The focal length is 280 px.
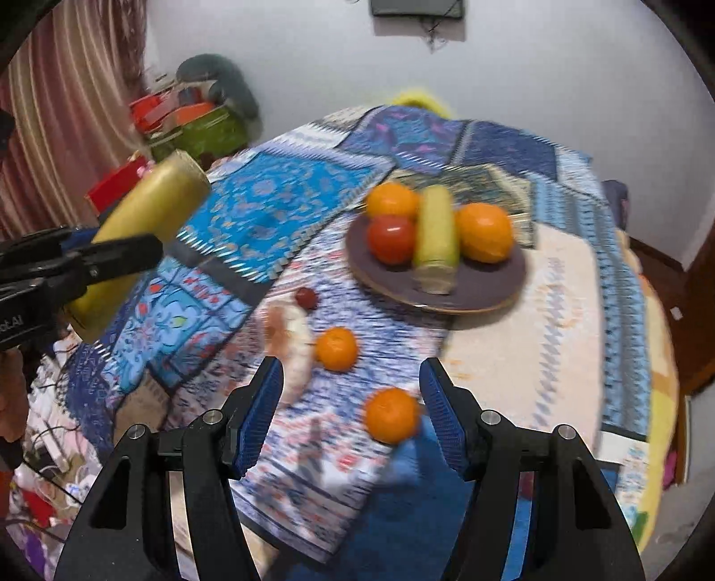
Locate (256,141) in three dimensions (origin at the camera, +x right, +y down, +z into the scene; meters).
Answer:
(-0.576, -0.961, 1.458)

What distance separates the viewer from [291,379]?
0.18 meters

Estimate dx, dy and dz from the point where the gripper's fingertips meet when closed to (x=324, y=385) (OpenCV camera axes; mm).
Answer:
(-20, 30, 69)

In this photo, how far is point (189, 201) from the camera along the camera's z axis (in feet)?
0.41

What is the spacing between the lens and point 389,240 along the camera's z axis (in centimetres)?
23.6

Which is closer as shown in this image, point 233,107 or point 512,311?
point 512,311

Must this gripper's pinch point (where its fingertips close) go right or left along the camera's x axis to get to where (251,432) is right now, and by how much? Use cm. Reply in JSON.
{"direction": "left", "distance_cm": 3.2}

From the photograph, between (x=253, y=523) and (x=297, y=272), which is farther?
(x=297, y=272)

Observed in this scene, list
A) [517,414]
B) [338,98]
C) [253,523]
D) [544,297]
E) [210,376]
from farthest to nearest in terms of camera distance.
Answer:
[338,98], [544,297], [210,376], [517,414], [253,523]

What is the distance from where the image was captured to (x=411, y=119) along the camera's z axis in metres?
0.50

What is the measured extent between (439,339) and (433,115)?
545 mm

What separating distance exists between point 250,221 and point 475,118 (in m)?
1.22

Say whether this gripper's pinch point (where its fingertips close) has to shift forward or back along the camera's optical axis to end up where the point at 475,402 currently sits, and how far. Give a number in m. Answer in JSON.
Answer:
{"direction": "back", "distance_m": 0.048}

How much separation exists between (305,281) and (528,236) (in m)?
0.27

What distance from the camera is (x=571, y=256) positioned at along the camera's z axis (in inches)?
9.94

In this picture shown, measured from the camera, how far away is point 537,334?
0.20m

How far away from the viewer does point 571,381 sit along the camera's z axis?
0.17 m

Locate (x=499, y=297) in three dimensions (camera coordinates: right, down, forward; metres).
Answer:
(0.127, 0.002, 0.210)

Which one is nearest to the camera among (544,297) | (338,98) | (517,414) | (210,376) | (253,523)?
(253,523)

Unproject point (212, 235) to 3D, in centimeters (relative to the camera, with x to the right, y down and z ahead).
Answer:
(-17.7, -7.8, 32.0)

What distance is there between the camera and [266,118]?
131.4 cm

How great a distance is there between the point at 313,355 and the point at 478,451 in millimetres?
152

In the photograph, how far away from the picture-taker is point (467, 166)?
1.318 ft

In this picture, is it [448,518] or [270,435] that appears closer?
[448,518]

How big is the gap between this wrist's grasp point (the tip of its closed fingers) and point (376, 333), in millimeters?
97
